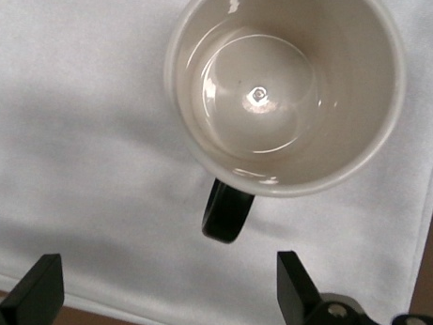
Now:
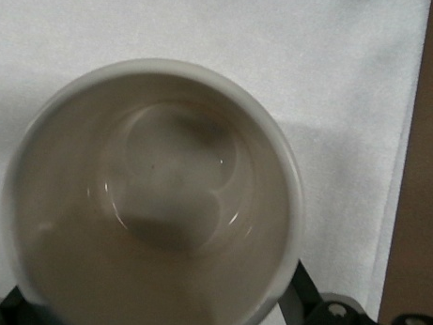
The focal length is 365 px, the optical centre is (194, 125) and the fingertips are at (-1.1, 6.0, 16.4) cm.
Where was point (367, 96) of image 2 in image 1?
[432, 20]
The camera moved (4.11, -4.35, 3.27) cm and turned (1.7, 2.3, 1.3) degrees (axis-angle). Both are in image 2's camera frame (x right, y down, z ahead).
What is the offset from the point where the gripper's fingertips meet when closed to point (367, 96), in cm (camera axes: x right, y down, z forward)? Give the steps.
In image 1: (432, 20)
Lens distortion: small
Without the rotation = (432, 20) rotated by (-1.7, -2.3, -1.3) degrees = (408, 29)
Disparity in y = 29 − 96 = -67 px
Pixels from centre = 29 − 125 = -96 px
Depth = (focal length × move down − pixels from centre × move ahead) ÷ disparity = (365 × (-4.35) − (-96) × 3.27) ÷ (-67) = (-1587.75 − (-313.92)) ÷ (-67) = -1273.83 ÷ (-67) = 19.0 cm
Right of the camera = (x − centre x) × depth ÷ focal length = (367 − 194) × 19.0 ÷ 365 = 9.0 cm
Down from the camera = (y − centre y) × depth ÷ focal length = (96 − 125) × 19.0 ÷ 365 = -1.5 cm
Offset = (right, down, depth) − fingertips = (9.0, -1.5, 19.0) − (-1.1, 6.0, 16.4) = (10.1, -7.5, 2.6) cm
Between the fingers? no
